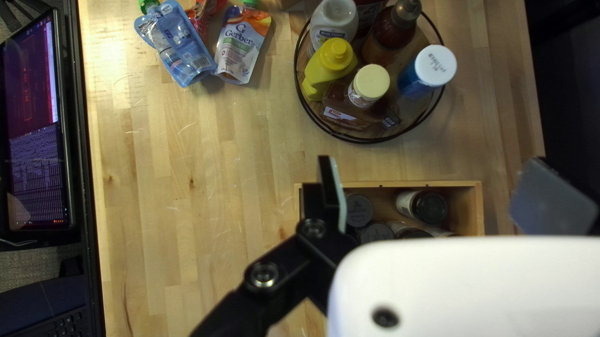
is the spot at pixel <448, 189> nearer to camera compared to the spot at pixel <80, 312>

Yep.

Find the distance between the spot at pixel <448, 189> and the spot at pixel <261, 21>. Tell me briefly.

~405 mm

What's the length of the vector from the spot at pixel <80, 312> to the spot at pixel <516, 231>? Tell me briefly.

That's roughly 879 mm.

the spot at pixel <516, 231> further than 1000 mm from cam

Nope.

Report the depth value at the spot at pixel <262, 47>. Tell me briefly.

Its depth is about 558 mm.

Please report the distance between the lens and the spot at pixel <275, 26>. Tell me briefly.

The spot at pixel <275, 26> sits about 559 mm away.

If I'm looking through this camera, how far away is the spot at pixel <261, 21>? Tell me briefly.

The camera is 545 mm from the spot at pixel <261, 21>.

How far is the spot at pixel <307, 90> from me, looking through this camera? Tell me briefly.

I'd estimate 491 mm.

